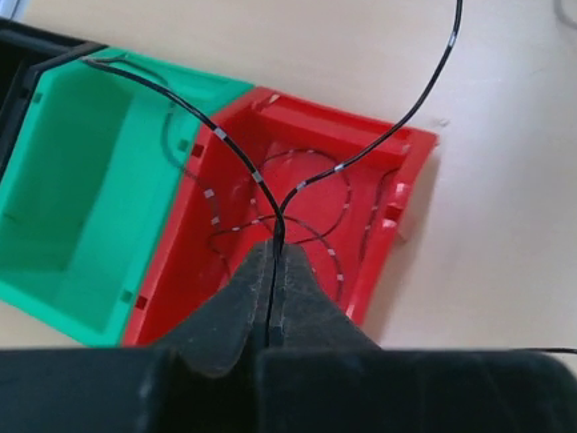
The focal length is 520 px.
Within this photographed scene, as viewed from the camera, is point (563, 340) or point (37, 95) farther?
point (37, 95)

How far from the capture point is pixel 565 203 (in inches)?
11.68

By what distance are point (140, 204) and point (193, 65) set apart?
109 millimetres

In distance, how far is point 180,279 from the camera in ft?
0.985

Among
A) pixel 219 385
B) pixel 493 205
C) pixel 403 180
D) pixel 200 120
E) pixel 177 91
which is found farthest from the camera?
pixel 177 91

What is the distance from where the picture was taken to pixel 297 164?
342mm

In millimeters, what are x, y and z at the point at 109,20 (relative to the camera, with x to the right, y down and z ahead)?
(-143, -157, 413)

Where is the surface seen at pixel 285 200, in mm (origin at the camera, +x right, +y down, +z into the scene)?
(-2, -10, 327)

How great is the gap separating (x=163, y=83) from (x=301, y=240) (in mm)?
137

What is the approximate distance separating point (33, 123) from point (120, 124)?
0.076 metres

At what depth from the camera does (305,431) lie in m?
0.031

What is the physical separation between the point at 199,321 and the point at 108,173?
33.0cm

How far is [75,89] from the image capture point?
0.342 m

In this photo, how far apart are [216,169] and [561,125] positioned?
205mm

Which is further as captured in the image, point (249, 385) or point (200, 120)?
point (200, 120)

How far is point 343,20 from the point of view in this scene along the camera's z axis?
1.153ft

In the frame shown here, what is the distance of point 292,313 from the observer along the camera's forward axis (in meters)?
0.093

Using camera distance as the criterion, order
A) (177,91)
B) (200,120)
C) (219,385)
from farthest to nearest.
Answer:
1. (177,91)
2. (200,120)
3. (219,385)

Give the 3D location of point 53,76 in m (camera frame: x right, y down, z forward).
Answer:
(-0.147, -0.088, 0.325)

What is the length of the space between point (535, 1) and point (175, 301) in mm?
285

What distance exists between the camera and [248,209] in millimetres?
352

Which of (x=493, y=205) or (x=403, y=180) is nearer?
(x=403, y=180)

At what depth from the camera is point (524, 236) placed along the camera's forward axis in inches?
11.87
